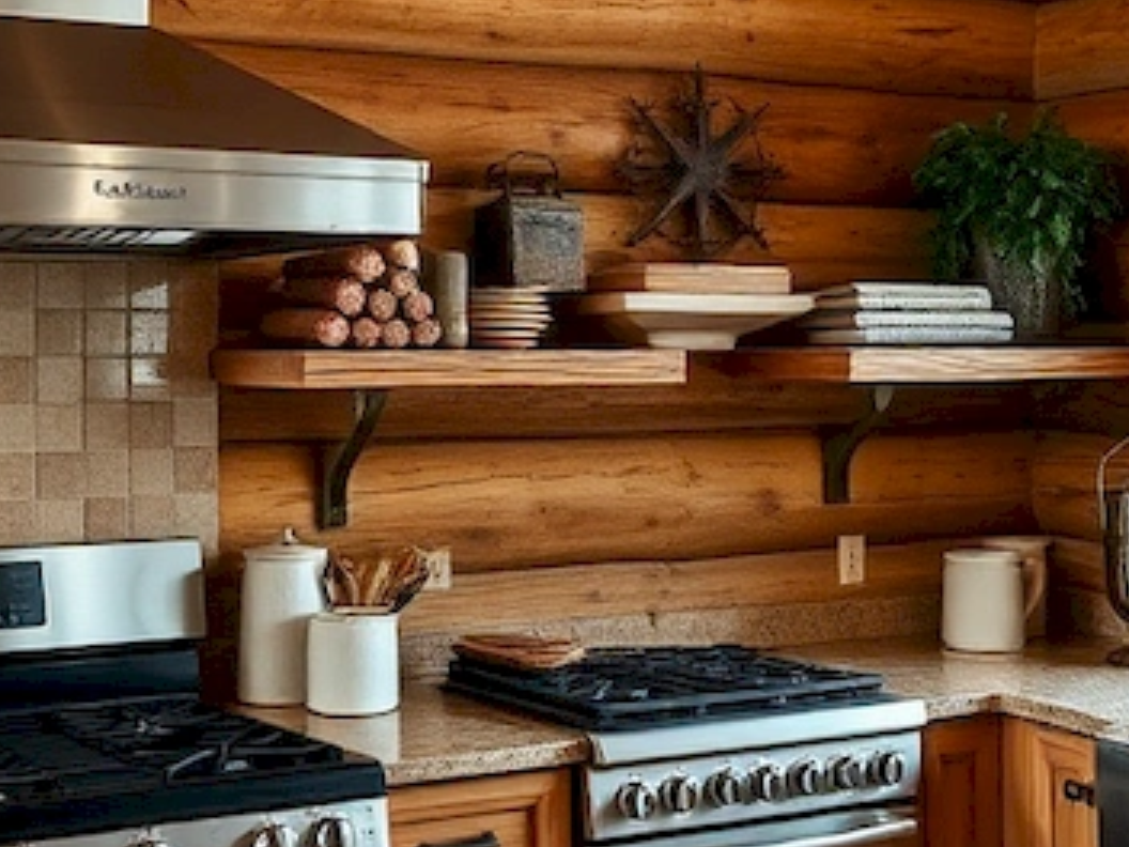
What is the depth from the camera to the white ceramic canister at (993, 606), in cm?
426.2
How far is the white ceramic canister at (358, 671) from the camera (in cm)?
355.1
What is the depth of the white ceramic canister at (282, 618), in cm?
365.0
